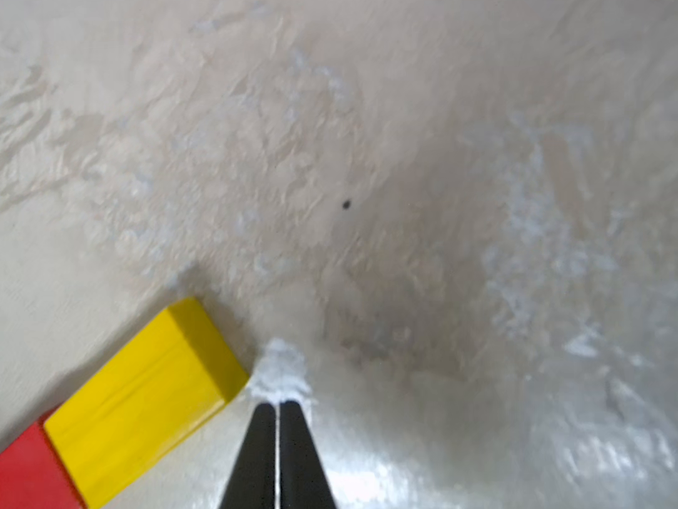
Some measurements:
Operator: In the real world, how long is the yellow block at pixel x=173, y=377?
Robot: Around 61 millimetres, longest side.
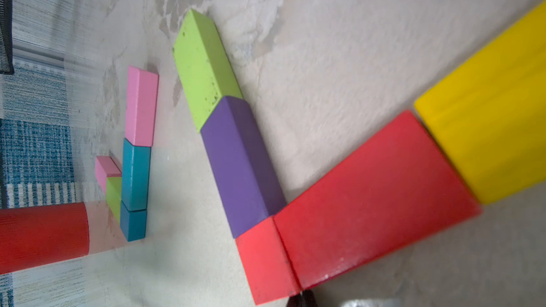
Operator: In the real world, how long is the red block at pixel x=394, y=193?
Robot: Around 61 millimetres, longest side.
